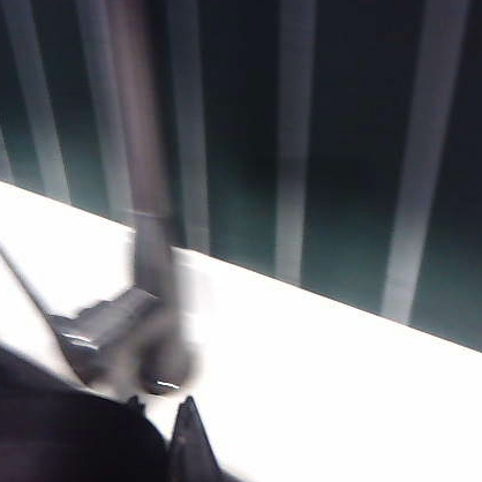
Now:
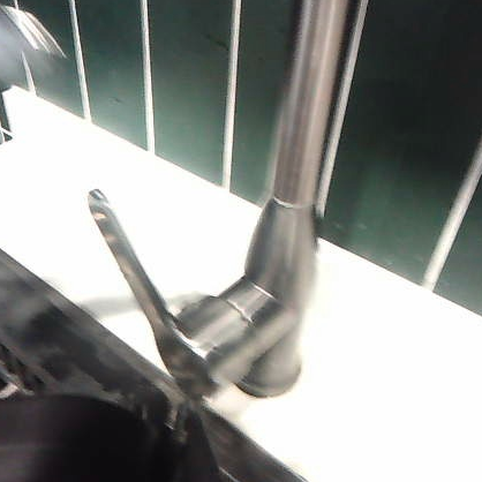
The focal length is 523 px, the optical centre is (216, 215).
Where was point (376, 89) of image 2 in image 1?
[217, 126]
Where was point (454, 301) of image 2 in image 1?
[310, 289]
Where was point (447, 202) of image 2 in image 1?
[285, 207]
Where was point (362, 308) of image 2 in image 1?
[244, 308]
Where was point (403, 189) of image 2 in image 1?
[252, 202]
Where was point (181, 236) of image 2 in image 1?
[96, 273]
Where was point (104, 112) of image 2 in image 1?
[20, 173]
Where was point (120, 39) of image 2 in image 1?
[25, 111]
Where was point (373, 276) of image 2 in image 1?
[247, 279]
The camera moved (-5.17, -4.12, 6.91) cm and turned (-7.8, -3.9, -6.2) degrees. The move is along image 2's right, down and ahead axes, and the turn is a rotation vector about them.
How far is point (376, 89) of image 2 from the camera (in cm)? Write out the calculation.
In image 1: (217, 126)
Lens distortion: small
Corrected for the turn = (217, 126) rotated by (7.8, 3.9, 6.2) degrees = (267, 53)
Shift in x = 267 − 376 = -109 px
Pixels from centre = 267 − 216 = 51 px
Depth = (focal length × move right − pixels from centre × move ahead) / shift = (523 × (-5.17) − 51 × 6.91) / (-109) = (-2703.91 − 352.41) / (-109) = -3056.32 / (-109) = 28.0 cm
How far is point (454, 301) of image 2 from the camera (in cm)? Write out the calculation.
In image 1: (310, 289)
Lens distortion: small
Corrected for the turn = (310, 289) rotated by (7.8, 3.9, 6.2) degrees = (341, 230)
Shift in x = 341 − 454 = -113 px
Pixels from centre = 341 − 216 = 125 px
Depth = (focal length × move right − pixels from centre × move ahead) / shift = (523 × (-5.17) − 125 × 6.91) / (-113) = (-2703.91 − 863.75) / (-113) = -3567.66 / (-113) = 31.6 cm
